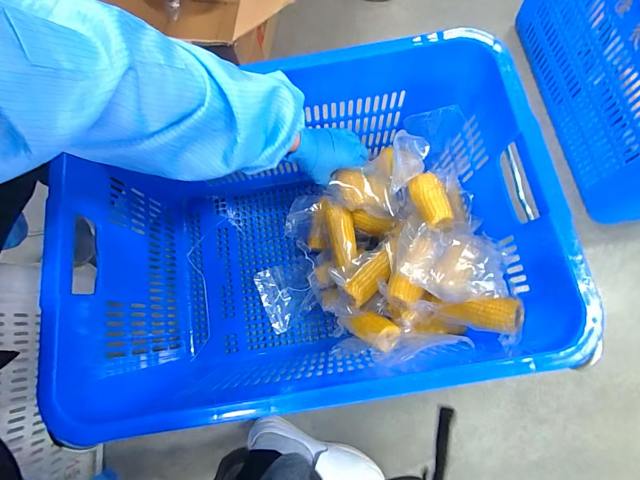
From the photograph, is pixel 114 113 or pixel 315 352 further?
pixel 315 352

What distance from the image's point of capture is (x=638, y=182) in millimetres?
547

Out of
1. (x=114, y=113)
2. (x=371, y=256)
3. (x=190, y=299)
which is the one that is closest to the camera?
(x=114, y=113)

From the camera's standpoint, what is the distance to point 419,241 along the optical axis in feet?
1.578

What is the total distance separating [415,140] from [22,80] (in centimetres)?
41.9

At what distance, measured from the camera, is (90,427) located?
343 millimetres

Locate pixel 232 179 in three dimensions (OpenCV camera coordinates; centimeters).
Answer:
(-18.2, -12.6, 68.9)

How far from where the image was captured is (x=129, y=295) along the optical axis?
0.509m

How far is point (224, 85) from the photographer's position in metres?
0.333

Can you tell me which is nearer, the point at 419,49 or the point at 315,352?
the point at 419,49

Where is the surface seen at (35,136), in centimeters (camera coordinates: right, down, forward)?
(-19.2, -7.0, 22.4)

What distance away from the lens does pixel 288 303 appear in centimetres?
64.8

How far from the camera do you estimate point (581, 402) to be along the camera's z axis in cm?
59.9

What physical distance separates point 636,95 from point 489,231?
332 mm

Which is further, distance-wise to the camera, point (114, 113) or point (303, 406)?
point (303, 406)

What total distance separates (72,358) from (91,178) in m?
0.234

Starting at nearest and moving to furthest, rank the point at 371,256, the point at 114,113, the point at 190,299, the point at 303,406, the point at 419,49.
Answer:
the point at 114,113
the point at 303,406
the point at 419,49
the point at 371,256
the point at 190,299

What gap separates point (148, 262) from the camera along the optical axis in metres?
0.568

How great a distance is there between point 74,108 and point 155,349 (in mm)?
418

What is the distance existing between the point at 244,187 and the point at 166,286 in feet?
0.819

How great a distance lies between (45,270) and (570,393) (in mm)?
836

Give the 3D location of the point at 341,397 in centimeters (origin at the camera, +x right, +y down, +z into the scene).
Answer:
(2.2, 16.0, 33.7)

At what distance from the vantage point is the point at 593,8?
57.0 cm
